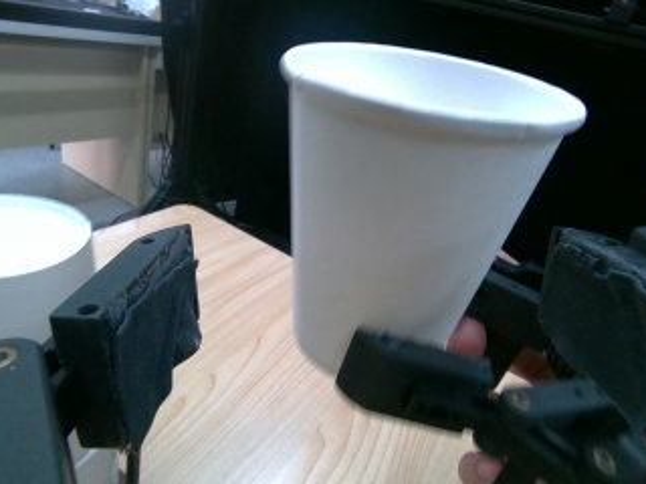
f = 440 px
**Question:** Which is the more faraway one, the spot at pixel (x=598, y=349) or the spot at pixel (x=176, y=376)?
**Answer:** The spot at pixel (x=176, y=376).

**Question:** So which is further, the spot at pixel (x=414, y=404) or the spot at pixel (x=156, y=204)?
**Answer:** The spot at pixel (x=156, y=204).

**Question:** Need depth of the spot at pixel (x=608, y=337) from the camera. Roughly is fine. Spell it out.
**Answer:** Eight centimetres.

